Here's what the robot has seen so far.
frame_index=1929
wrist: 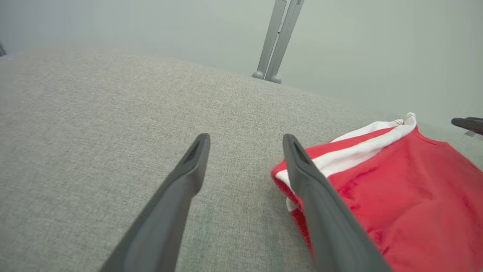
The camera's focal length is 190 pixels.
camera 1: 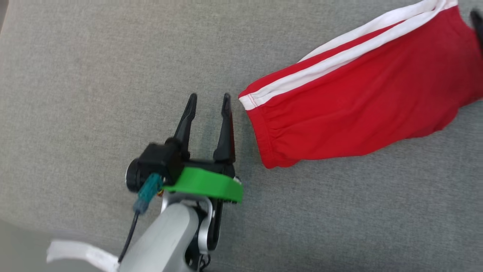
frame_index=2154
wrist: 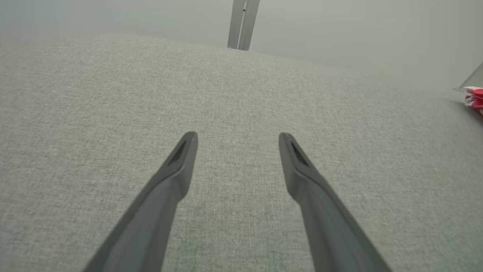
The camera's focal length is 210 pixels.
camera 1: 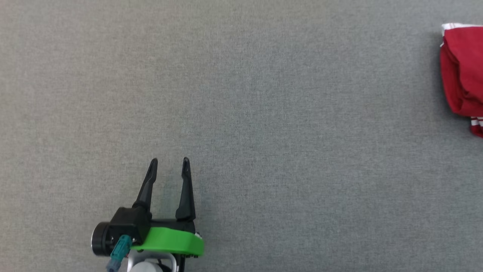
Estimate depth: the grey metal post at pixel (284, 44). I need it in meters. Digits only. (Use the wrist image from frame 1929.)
0.589
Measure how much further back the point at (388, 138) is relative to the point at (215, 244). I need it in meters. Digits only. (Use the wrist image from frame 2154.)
0.104
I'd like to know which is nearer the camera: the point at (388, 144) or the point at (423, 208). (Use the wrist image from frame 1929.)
point at (423, 208)
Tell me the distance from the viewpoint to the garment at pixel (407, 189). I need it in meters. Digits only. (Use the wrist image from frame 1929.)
0.201
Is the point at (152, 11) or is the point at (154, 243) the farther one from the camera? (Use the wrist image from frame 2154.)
point at (152, 11)
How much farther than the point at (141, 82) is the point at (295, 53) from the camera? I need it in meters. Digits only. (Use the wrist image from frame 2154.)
0.477
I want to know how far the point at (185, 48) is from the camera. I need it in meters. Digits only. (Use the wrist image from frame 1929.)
0.625
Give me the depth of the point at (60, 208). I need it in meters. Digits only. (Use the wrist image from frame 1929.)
0.127
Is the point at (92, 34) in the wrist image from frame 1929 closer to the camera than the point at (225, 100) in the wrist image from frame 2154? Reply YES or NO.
NO
